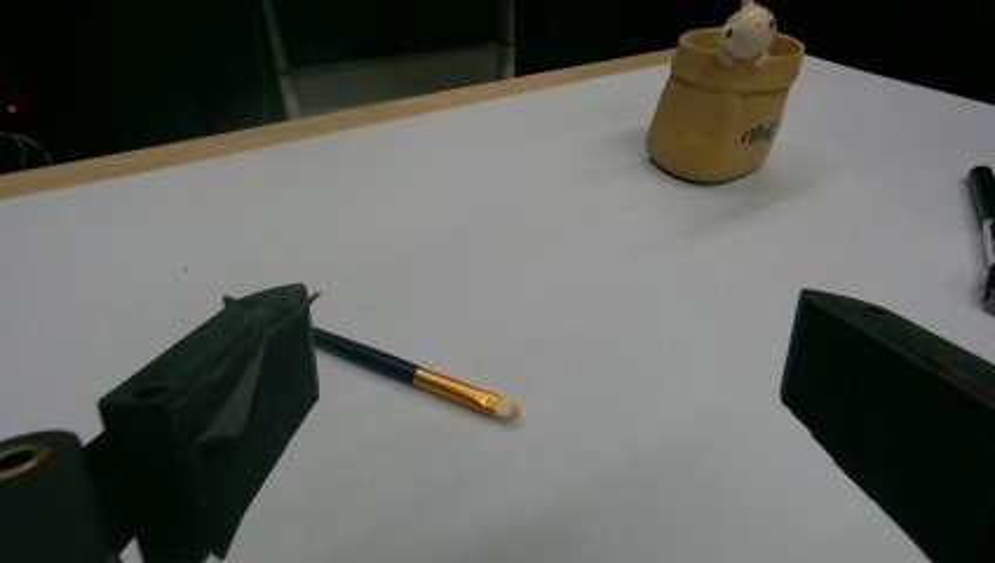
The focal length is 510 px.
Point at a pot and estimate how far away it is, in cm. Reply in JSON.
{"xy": [721, 111], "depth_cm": 29.9}
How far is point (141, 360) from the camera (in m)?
0.213
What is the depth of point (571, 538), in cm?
15.6
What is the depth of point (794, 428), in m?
0.188
